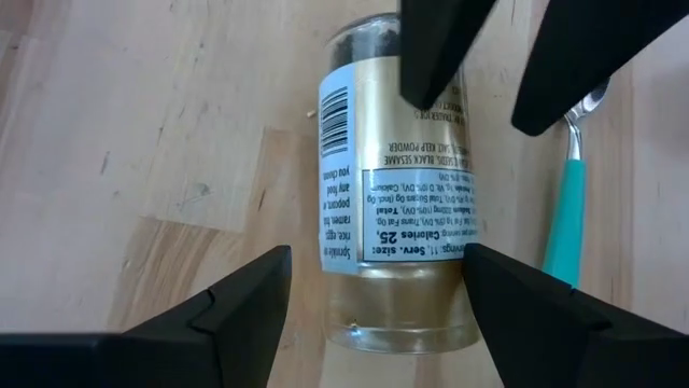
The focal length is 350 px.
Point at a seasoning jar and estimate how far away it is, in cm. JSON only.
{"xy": [398, 209], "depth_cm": 10.6}
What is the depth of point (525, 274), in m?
0.082
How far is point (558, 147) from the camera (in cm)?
19.1
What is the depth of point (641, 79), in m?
0.212
